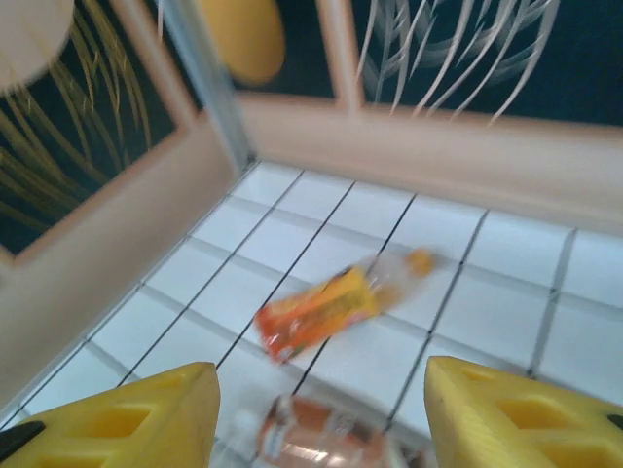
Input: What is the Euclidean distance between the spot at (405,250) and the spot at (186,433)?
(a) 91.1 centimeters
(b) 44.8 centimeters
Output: b
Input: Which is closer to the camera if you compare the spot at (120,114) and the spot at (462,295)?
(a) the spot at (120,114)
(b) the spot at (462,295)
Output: b
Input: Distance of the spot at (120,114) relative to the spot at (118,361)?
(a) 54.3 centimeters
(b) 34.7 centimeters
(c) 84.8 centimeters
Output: b
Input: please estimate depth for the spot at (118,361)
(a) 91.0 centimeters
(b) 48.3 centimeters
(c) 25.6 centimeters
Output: b
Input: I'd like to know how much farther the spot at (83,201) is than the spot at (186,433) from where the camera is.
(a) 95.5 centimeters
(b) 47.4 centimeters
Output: b
